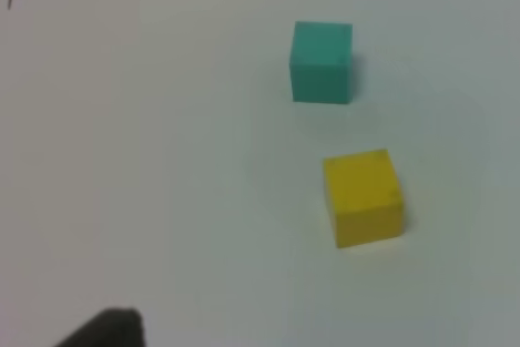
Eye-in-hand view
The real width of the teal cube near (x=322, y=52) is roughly 42 millimeters.
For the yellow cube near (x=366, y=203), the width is 44 millimeters.
